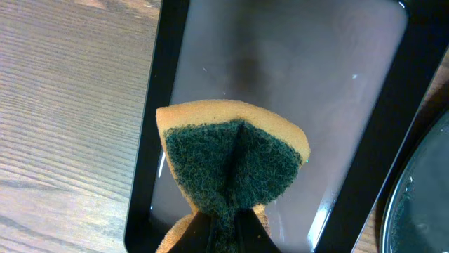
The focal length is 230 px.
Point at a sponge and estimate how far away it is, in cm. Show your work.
Location: (237, 150)
Edge pixels: (180, 189), (297, 126)
Apparent size = sqrt((297 - 180)**2 + (189 - 126)**2) = 133 px
Real size ~ 5.0 cm
Depth = focal length * real size / apparent size = 230 * 5.0 / 133 = 8.6 cm
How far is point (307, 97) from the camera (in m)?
0.195
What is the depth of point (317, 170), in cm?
21.0
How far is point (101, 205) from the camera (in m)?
0.235
